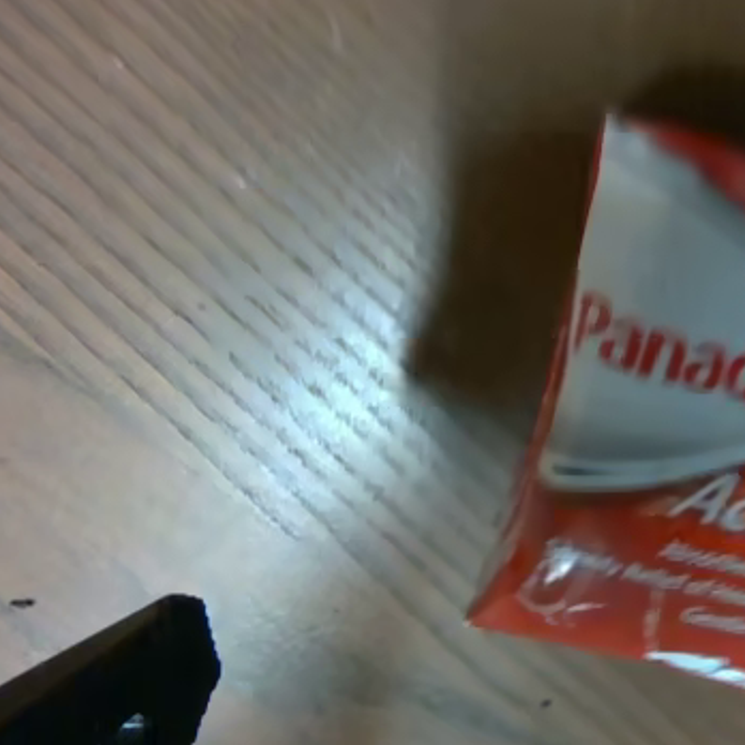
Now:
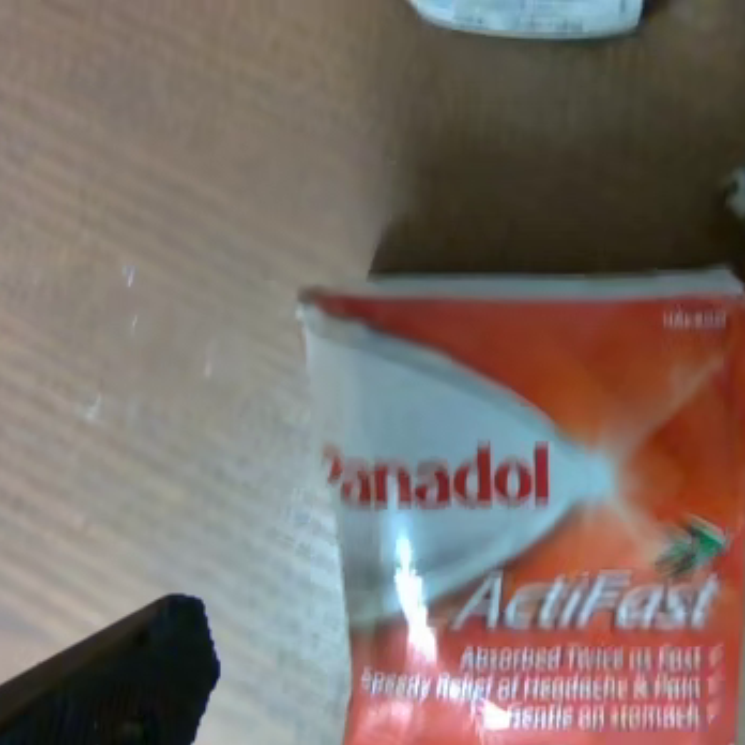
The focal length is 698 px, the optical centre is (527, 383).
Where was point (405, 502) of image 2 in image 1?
[671, 376]
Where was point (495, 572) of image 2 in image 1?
[731, 473]
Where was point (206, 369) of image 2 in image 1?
[396, 170]
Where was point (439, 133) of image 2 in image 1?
out of view
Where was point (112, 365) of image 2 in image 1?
[285, 134]
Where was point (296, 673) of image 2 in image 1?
[389, 515]
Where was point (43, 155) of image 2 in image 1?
out of view
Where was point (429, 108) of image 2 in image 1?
out of view
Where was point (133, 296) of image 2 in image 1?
[336, 61]
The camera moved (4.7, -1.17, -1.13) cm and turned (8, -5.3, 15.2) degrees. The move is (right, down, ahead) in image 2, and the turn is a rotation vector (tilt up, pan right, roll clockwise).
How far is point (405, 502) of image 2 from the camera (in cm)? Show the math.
Same point in image 1: (671, 376)
Lens distortion: small
With the camera's turn undone = (671, 376) rotated by (-8, 5.3, -15.2) degrees = (746, 426)
Shift in x = 746 - 405 = 341 px
Pixels from centre = 746 - 527 = 219 px
Depth = (focal length * move right - pixels from centre * move ahead) / shift = (698 * 4.7 - 219 * (-1.13)) / 341 = (3280.6 - (-247.47)) / 341 = 3528.07 / 341 = 10.3 cm
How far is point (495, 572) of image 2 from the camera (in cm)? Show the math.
Same point in image 1: (731, 473)
Lens distortion: small
With the camera's turn undone = (731, 473) rotated by (-8, 5.3, -15.2) degrees = (839, 509)
Shift in x = 839 - 495 = 344 px
Pixels from centre = 839 - 527 = 312 px
Depth = (focal length * move right - pixels from centre * move ahead) / shift = (698 * 4.7 - 312 * (-1.13)) / 344 = (3280.6 - (-352.56)) / 344 = 3633.16 / 344 = 10.6 cm
